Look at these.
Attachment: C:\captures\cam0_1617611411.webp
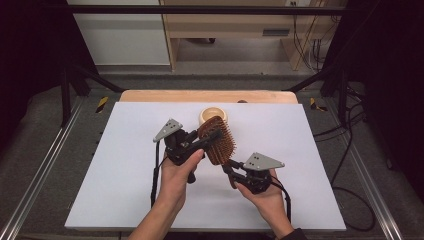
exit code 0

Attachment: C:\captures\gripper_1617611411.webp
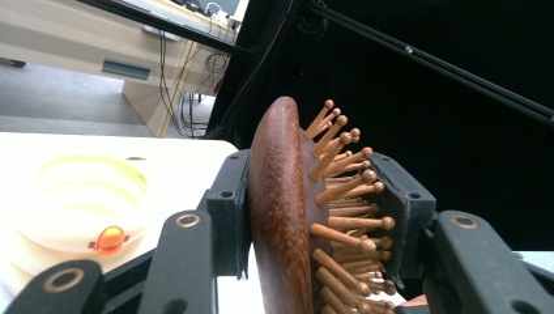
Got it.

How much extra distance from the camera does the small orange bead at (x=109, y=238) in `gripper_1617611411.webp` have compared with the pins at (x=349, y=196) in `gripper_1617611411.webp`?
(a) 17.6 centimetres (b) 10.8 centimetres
b
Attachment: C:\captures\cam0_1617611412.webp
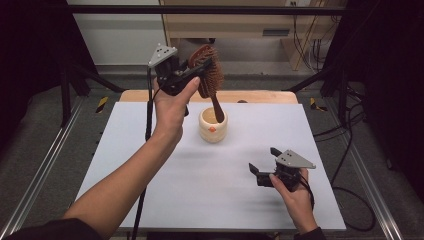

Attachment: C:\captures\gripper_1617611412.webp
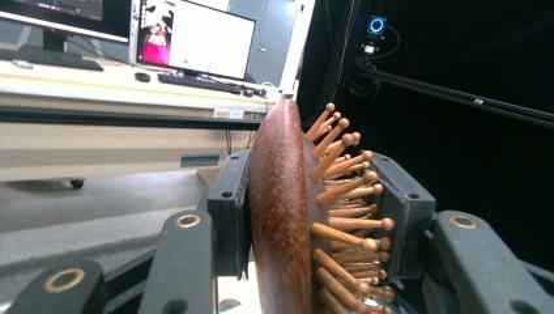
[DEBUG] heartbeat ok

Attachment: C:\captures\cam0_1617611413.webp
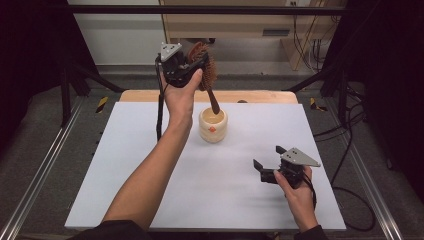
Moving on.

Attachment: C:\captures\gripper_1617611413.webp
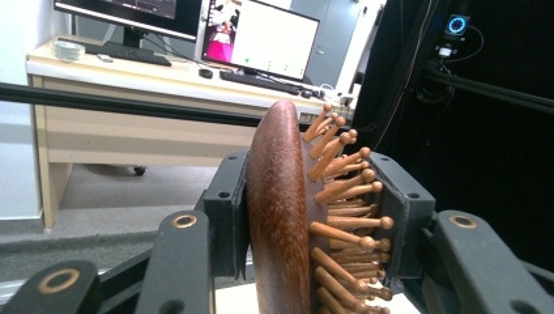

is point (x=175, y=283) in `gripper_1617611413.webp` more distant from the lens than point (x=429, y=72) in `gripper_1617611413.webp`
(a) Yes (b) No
b
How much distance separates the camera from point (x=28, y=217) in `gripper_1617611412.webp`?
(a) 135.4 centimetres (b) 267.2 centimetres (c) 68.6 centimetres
a
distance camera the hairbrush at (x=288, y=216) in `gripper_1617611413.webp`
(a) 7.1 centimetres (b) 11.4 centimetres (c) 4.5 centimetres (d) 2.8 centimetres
a
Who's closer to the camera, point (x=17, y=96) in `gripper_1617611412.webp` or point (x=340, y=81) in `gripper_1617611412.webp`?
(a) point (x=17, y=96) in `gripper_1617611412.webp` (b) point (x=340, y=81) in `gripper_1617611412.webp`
a
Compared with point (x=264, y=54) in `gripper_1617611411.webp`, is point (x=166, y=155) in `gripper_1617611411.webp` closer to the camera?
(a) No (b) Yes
b
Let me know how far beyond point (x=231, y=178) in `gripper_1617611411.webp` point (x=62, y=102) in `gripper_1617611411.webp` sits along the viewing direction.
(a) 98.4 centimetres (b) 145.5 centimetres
b
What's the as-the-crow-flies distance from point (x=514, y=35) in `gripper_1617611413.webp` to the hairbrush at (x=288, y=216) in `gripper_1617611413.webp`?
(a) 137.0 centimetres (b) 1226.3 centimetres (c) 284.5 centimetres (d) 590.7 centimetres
a
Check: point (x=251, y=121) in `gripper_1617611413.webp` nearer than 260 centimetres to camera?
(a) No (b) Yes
b
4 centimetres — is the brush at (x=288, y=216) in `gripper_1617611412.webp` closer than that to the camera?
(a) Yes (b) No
b
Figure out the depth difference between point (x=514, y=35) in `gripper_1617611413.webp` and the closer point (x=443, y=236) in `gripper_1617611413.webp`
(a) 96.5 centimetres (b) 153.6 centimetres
a
